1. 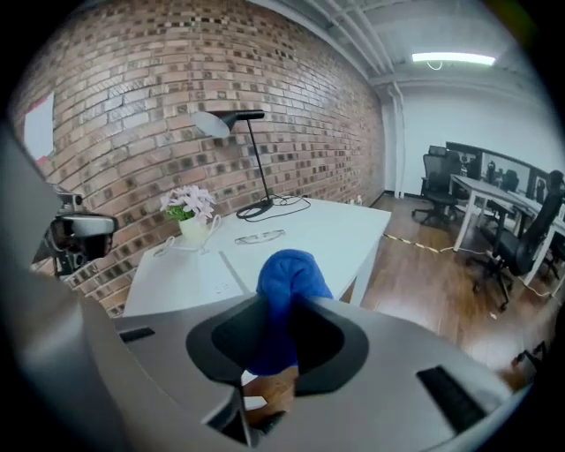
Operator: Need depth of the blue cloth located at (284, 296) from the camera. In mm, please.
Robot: 99 mm
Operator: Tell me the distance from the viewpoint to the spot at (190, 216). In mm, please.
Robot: 450 mm
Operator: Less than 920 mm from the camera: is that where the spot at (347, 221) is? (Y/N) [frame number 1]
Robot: Y
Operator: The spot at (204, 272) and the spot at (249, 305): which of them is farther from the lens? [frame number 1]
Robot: The spot at (204, 272)
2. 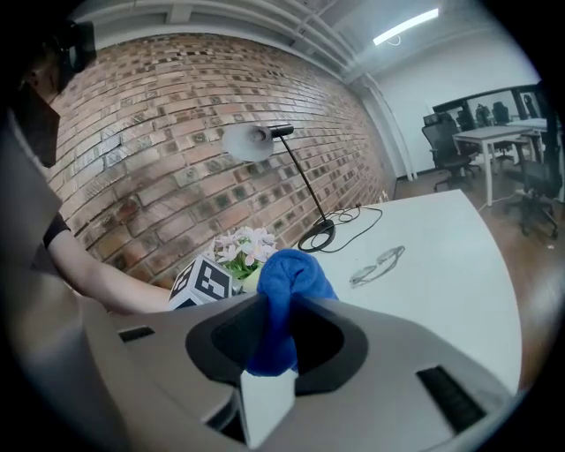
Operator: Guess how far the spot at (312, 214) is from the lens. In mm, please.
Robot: 645 mm
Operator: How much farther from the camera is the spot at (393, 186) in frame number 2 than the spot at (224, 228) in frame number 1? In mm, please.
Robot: 1604 mm
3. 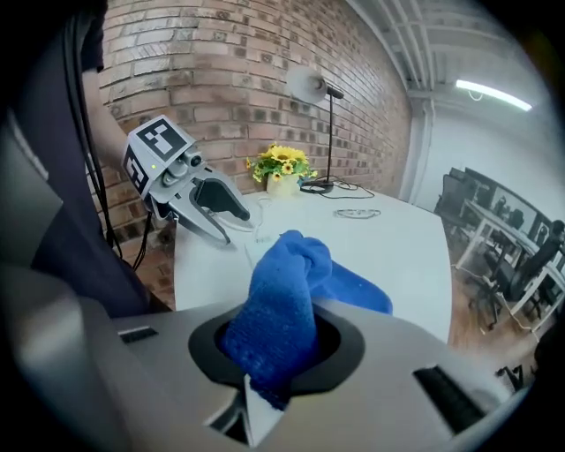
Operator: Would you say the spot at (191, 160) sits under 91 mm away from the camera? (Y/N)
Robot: N
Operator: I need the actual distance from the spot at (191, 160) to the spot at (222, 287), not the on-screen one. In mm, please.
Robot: 176 mm
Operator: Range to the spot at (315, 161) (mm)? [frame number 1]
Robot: 975 mm
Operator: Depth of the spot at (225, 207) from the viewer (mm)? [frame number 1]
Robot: 637 mm
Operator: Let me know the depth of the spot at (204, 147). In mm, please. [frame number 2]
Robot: 382 mm
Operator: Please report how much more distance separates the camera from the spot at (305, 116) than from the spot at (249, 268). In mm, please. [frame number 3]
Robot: 311 mm
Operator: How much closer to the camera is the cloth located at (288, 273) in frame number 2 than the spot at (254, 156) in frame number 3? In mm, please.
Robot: 351 mm
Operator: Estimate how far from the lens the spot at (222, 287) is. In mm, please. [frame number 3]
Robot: 154 mm
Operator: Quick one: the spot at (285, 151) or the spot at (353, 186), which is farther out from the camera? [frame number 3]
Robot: The spot at (353, 186)
